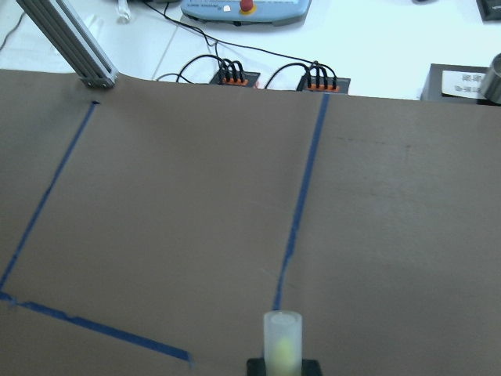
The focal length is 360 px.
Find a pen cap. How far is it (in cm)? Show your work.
Location: (282, 324)
Opposite edges: (264, 343), (301, 343)
Apparent span = 301 − 264 = 37 px
Physical span ≈ 1.5 cm
Depth = focal length × physical span / apparent span = 360 × 1.5 / 37 = 14.6 cm
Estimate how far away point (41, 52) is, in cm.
101.0
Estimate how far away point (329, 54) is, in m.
0.76
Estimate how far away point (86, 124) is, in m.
0.67
